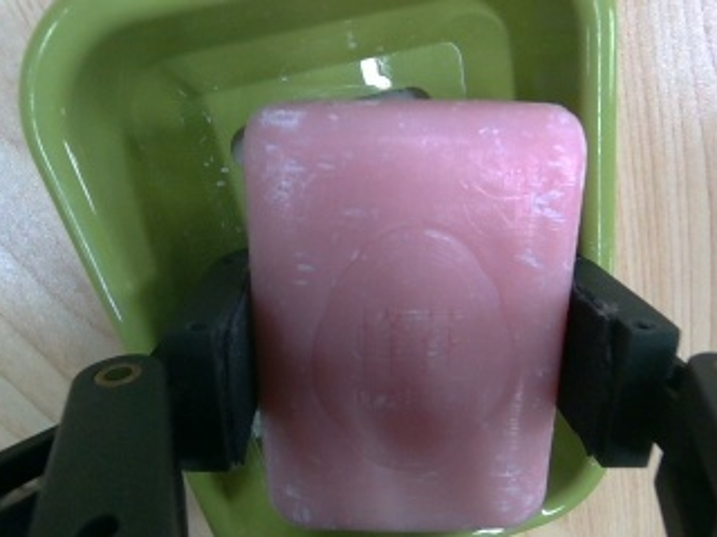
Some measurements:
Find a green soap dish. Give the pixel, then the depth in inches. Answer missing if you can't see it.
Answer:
(88, 144), 2.8 in
